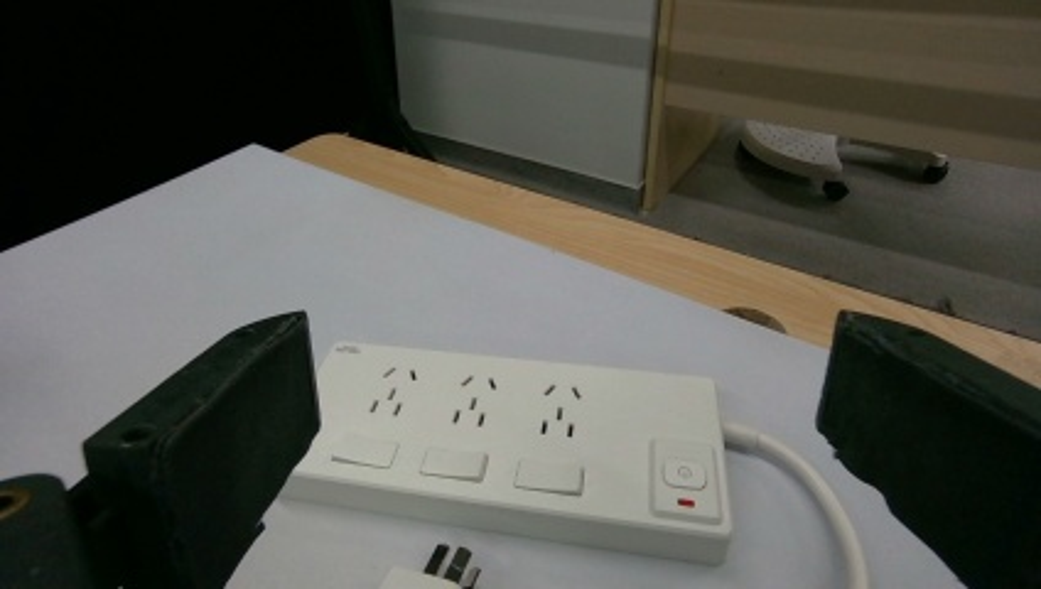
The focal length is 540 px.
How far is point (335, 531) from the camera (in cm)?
24.8
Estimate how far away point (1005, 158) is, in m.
1.071
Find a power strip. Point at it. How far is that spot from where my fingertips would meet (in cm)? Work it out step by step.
Where the fingertips would meet: pixel (561, 325), depth ≈ 11.2 cm
Power strip: pixel (565, 452), depth ≈ 24.5 cm
Ahead = object depth - fingertip depth = 24.5 - 11.2 = 13.3 cm
Right of the fingertips ≈ 1.2 cm
Down from the fingertips ≈ 6.6 cm
Total distance = √(ahead² + right² + down²) = √(13.3² + 1.2² + 6.6²) = 14.9 cm
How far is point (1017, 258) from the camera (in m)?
1.350
